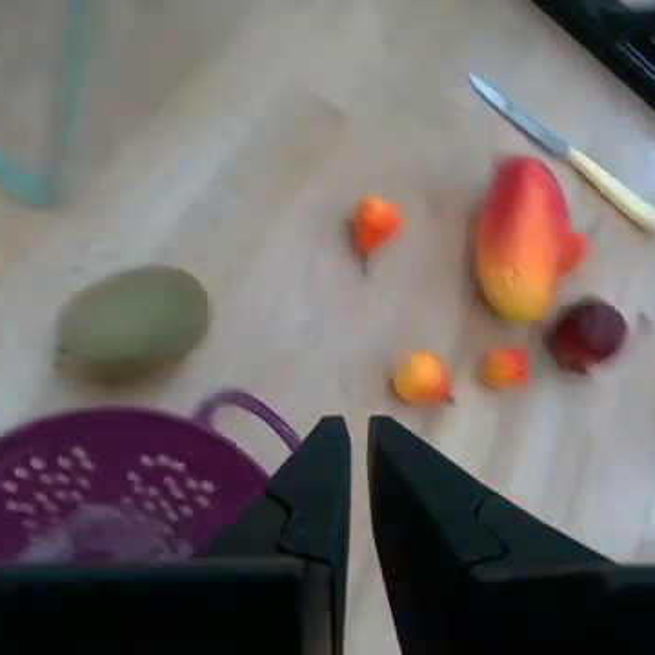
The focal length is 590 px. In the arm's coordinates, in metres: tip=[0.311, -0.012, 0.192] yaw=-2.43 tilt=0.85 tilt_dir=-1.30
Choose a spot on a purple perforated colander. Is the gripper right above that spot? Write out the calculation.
Purple perforated colander: at (139, 464)
Where the gripper would land: (146, 520)
Error right in the picture ≈ -0.009 m
Error up in the picture ≈ 0.022 m
Picture right, in the arm's axes = (cos(yaw), sin(yaw)) = (cos(-2.43), sin(-2.43)) = (-0.757, -0.653)
Picture up, in the arm's axes = (-sin(yaw), cos(yaw)) = (0.653, -0.757)
Move = error right × picture right + error up × picture up = -0.009 × (-0.757, -0.653) + 0.022 × (0.653, -0.757) = (0.021, -0.011) m
Target = tip + move = (0.311, -0.012) + (0.021, -0.011) = (0.332, -0.023) m
Length of the move = √(0.021² + (-0.011)²) = 0.024 m
Lined up (within 0.02 m)? 0.024 ≥ 0.02, so no
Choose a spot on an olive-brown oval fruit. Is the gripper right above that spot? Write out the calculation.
Olive-brown oval fruit: at (135, 321)
Where the gripper would land: (146, 520)
Error right in the picture ≈ -0.019 m
Error up in the picture ≈ 0.082 m
Picture right, in the arm's axes = (cos(yaw), sin(yaw)) = (cos(-2.43), sin(-2.43)) = (-0.757, -0.653)
Picture up, in the arm's axes = (-sin(yaw), cos(yaw)) = (0.653, -0.757)
Move = error right × picture right + error up × picture up = -0.019 × (-0.757, -0.653) + 0.082 × (0.653, -0.757) = (0.068, -0.050) m
Target = tip + move = (0.311, -0.012) + (0.068, -0.050) = (0.379, -0.062) m
Length of the move = √(0.068² + (-0.050)²) = 0.084 m
Lined up (within 0.02 m)? 0.084 ≥ 0.02, so no
